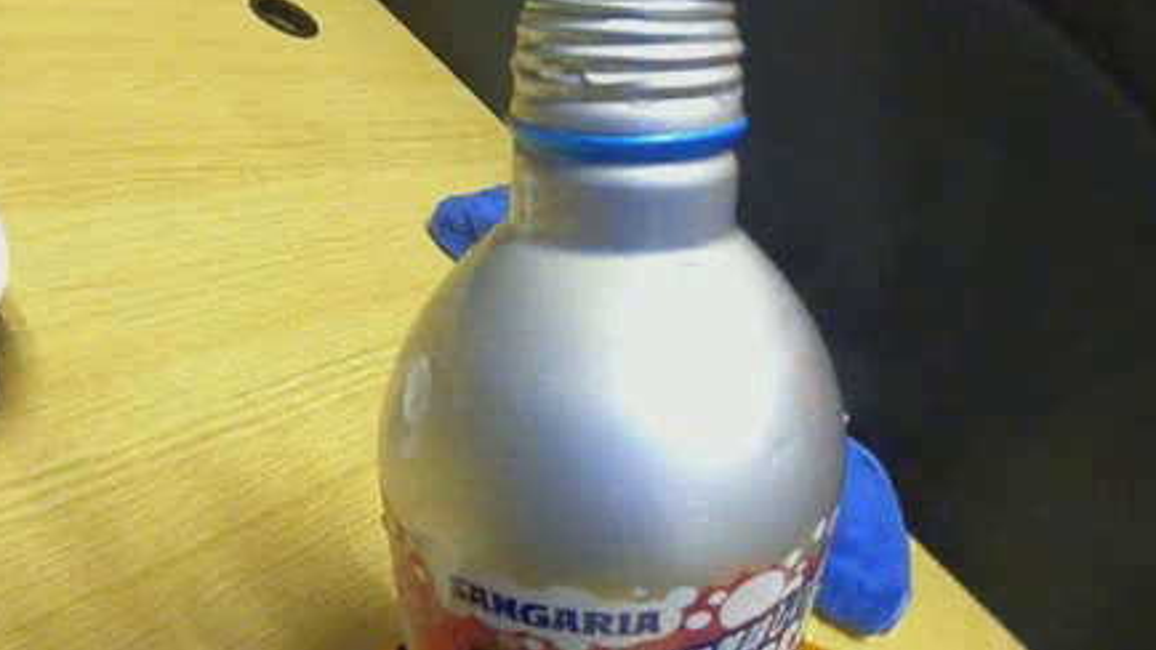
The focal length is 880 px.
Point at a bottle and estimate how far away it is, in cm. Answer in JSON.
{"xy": [611, 416], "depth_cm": 9.0}
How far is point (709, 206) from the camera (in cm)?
9.4
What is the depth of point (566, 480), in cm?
9.0
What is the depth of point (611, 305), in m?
0.092
